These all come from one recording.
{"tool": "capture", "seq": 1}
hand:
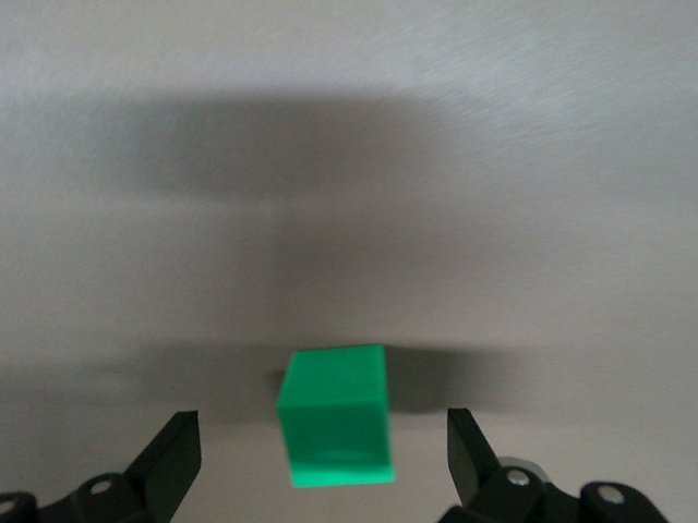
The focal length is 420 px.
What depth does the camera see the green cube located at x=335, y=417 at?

I'd estimate 13.6 centimeters.

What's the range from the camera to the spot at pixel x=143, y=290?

The spot at pixel x=143, y=290 sits about 16.0 centimeters away.

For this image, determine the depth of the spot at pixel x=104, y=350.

About 16.9 centimeters.

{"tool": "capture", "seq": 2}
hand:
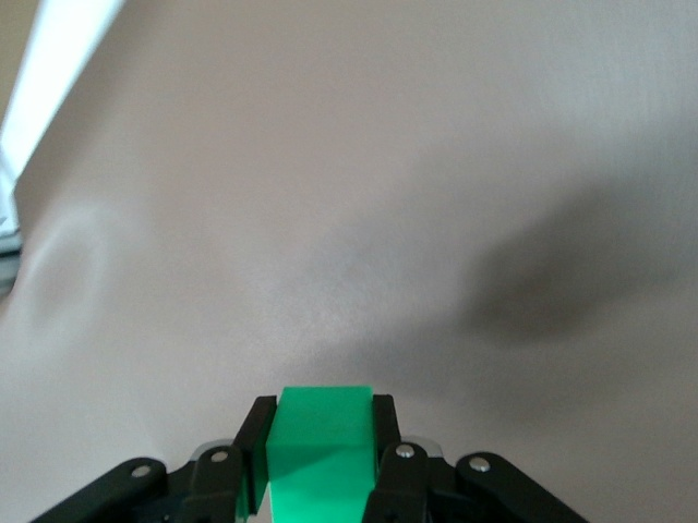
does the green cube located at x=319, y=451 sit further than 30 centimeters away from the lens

no

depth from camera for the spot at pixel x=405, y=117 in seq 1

Maybe 13.5 centimeters.

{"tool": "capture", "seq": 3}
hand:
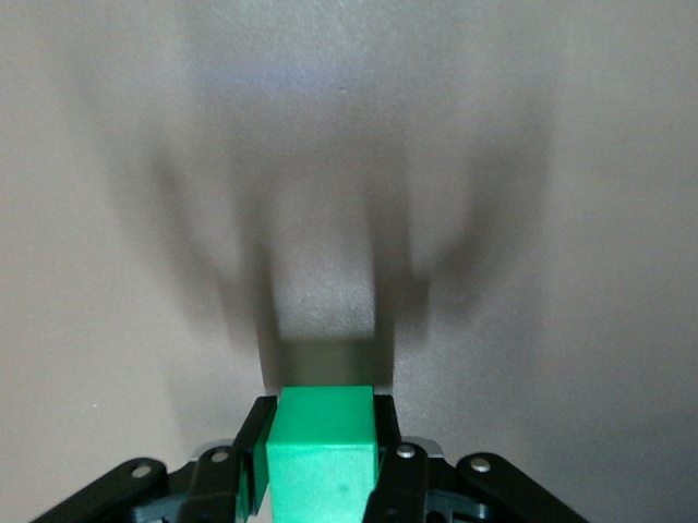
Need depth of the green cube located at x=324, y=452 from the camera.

It's roughly 12.4 centimeters from the lens.

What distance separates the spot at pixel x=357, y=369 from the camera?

That's 16.7 centimeters.

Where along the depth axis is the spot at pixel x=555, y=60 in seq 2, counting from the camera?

Depth: 17.6 centimeters.

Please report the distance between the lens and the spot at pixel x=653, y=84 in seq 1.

Roughly 12.8 centimeters from the viewpoint.

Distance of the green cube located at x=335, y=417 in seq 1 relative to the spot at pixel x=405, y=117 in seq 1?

About 9.9 centimeters.

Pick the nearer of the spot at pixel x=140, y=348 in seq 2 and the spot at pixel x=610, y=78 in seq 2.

The spot at pixel x=610, y=78 in seq 2 is the nearer one.

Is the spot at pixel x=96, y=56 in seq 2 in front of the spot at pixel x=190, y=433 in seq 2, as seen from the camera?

yes

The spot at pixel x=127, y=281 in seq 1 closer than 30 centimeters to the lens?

yes

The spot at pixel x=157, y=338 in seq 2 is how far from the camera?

I'd say 35.6 centimeters.

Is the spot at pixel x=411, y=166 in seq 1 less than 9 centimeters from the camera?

no

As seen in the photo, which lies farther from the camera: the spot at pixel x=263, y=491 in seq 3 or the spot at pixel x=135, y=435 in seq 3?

I'd go with the spot at pixel x=135, y=435 in seq 3.

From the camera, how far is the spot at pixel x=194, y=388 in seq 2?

Looks like 35.2 centimeters.

